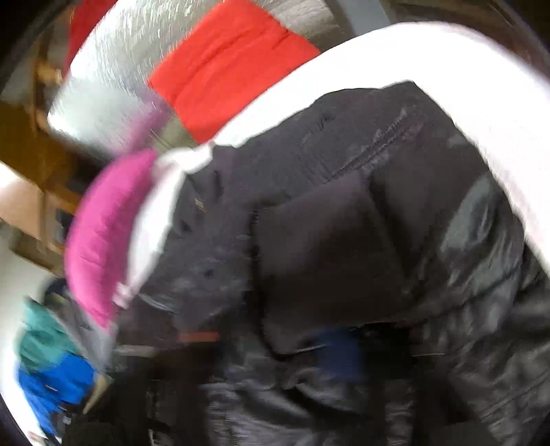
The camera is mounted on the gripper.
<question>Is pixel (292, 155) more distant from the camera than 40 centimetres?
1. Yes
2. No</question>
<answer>2.</answer>
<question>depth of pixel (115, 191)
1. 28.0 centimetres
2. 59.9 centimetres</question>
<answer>1.</answer>
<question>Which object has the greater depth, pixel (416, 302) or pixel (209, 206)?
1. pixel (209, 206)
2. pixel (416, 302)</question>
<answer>1.</answer>
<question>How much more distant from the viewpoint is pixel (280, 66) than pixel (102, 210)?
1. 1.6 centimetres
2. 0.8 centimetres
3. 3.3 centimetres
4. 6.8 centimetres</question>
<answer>4.</answer>
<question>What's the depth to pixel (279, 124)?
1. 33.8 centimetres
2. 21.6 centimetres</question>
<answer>2.</answer>
